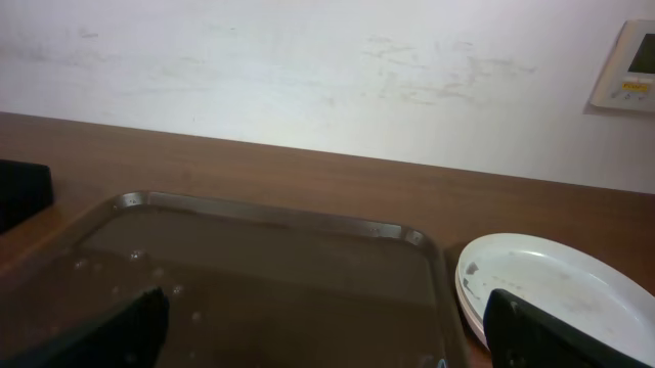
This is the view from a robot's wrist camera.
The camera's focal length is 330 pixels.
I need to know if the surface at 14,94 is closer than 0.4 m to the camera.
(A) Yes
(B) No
B
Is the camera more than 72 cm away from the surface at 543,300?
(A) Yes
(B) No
B
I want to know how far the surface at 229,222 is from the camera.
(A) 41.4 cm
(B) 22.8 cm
A
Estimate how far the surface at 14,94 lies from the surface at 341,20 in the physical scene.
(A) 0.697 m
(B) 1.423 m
A
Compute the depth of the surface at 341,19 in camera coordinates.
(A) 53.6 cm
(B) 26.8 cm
A
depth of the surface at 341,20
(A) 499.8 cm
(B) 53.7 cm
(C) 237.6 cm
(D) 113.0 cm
B
